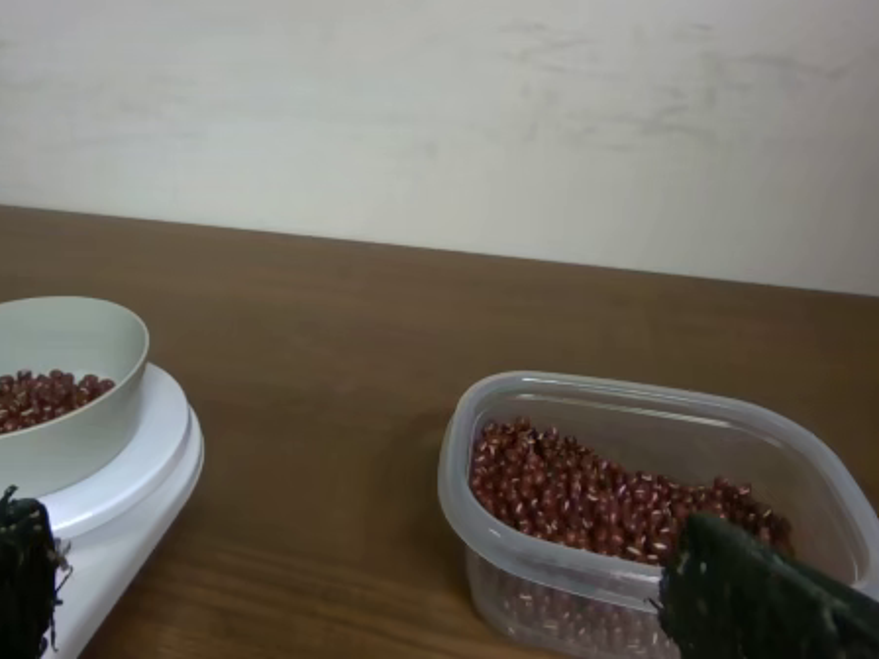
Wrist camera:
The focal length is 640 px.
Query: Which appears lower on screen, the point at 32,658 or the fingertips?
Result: The point at 32,658.
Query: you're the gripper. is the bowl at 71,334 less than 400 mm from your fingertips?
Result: Yep.
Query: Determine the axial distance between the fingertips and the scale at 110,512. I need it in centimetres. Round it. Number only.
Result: 14
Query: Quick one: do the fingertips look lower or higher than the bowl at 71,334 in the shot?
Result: Lower.
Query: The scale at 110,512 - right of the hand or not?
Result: Nope.
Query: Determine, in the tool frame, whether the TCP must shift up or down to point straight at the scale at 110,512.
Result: down
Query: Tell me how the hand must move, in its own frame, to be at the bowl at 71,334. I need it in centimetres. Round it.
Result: 16 to the left, 9 down and 24 forward
